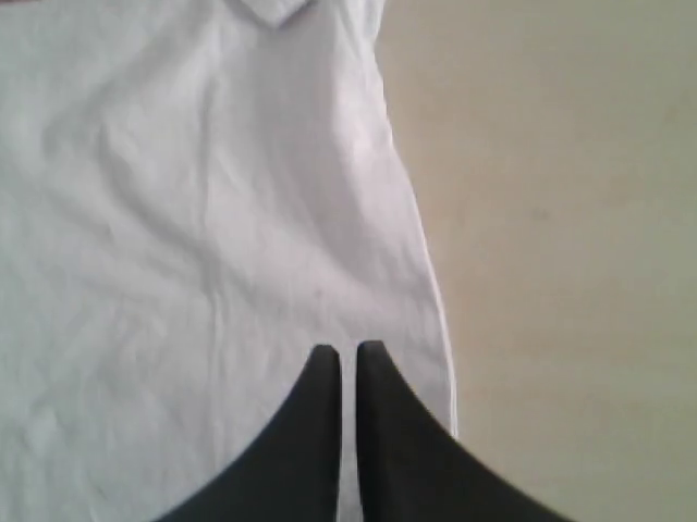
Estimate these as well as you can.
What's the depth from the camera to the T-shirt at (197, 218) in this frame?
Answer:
0.292m
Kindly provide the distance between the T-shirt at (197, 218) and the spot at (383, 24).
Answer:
0.147m
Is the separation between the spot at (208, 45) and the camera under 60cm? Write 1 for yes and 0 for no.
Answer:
1
